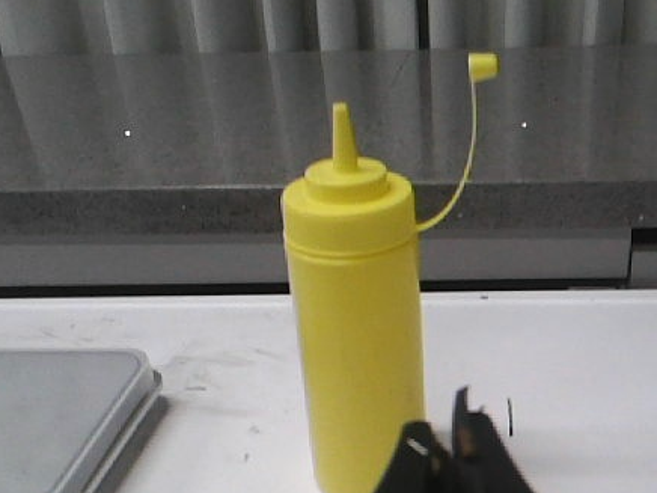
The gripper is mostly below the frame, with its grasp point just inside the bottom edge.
the scale seen at <56, 424> left-right offset from the fingertips	0.208m left
end effector to the scale seen at <56, 424> axial	0.248m
